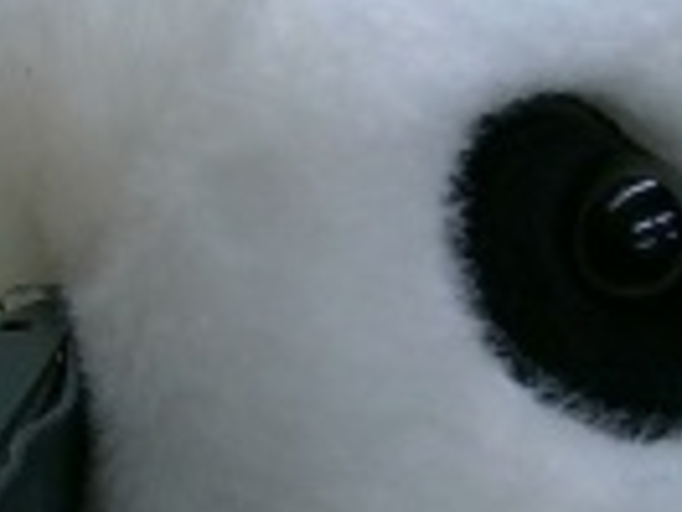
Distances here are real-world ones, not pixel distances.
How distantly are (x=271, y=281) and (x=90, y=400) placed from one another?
0.060 ft

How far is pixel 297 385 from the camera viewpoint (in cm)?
7.5

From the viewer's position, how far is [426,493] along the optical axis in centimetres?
7.4

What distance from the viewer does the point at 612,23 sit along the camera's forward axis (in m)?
0.074

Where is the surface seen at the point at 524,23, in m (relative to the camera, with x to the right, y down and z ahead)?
(0.012, -0.015, 0.073)

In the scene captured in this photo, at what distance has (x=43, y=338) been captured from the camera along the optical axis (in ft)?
0.278

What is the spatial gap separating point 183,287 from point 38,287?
0.075 feet

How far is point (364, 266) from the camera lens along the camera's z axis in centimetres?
7.3

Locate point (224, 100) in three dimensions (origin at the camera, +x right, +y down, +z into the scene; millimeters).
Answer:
(-8, -10, 75)

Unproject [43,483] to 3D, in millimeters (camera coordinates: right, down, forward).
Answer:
(-20, 15, 74)

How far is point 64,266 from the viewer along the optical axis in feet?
0.295

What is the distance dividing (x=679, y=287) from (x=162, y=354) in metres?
0.036

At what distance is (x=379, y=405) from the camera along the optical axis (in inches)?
2.91

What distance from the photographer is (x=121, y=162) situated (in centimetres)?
8.2

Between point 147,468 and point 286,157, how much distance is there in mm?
25

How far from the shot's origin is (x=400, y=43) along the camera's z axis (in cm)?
7.2
